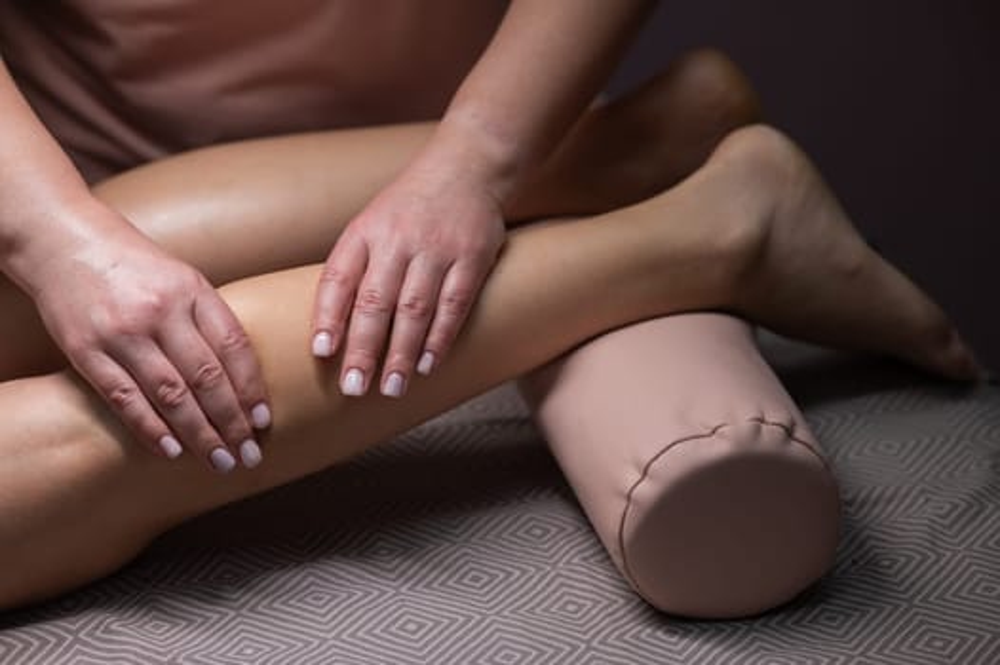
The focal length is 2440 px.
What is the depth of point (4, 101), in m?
1.58
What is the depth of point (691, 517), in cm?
148.7
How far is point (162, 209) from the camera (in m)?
1.65
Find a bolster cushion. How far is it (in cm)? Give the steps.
Location: (692, 466)
Edge pixels: (590, 344), (799, 591)
Apparent size = sqrt((799 - 590)^2 + (591 - 344)^2) = 324 px
Actual size: about 20.0 cm
Distance = focal length * actual size / apparent size = 2440 * 20.0 / 324 = 150.6 cm
